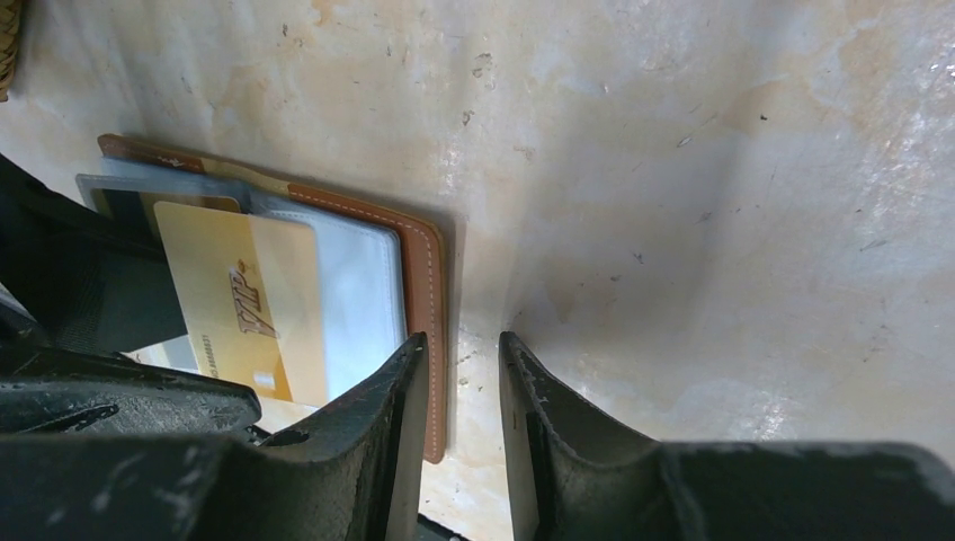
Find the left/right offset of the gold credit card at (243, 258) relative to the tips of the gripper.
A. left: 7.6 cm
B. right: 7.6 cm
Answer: A. left: 7.6 cm
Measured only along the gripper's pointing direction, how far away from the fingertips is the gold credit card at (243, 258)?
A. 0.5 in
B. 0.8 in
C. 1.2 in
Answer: C. 1.2 in
